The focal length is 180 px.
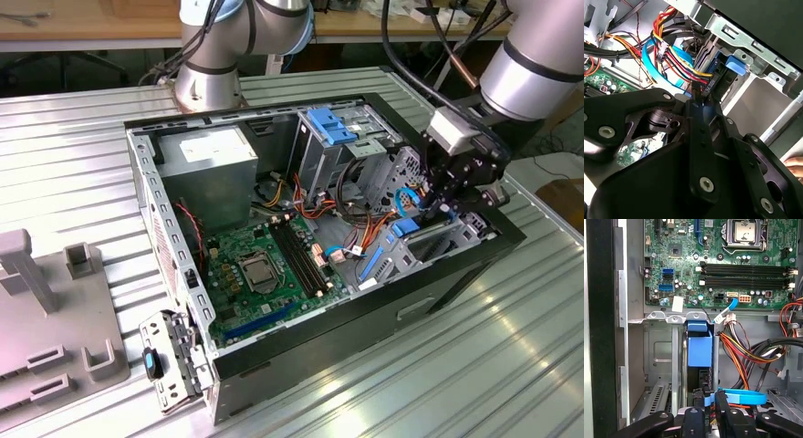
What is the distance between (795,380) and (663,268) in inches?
10.46

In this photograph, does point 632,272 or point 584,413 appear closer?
point 632,272

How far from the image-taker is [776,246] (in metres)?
0.291

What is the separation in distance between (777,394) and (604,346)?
301mm

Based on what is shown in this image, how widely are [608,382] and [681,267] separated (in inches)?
8.25

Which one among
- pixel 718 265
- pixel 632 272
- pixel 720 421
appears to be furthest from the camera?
pixel 718 265

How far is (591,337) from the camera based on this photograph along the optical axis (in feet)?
0.452

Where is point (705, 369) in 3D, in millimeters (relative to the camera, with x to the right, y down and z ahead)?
(11, 38, 164)

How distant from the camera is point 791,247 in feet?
0.961

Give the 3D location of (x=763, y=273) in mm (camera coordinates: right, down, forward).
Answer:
(114, -89, 290)

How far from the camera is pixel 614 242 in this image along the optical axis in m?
0.136

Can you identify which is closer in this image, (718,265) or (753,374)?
(718,265)

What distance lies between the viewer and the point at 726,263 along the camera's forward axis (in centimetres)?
28.8

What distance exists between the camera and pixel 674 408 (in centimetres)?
16.5

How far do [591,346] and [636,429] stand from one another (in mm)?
78

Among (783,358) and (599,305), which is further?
(783,358)

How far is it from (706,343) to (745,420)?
0.240 ft

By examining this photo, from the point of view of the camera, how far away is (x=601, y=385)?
5.55 inches

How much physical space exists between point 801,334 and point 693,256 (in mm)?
205

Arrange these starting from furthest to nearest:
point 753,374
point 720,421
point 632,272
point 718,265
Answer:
point 753,374, point 718,265, point 632,272, point 720,421

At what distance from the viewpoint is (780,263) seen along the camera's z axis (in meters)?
0.293

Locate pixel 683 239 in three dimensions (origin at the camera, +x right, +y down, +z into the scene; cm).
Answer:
(-1.5, -14.1, 28.7)

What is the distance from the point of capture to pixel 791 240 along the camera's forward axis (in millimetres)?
292
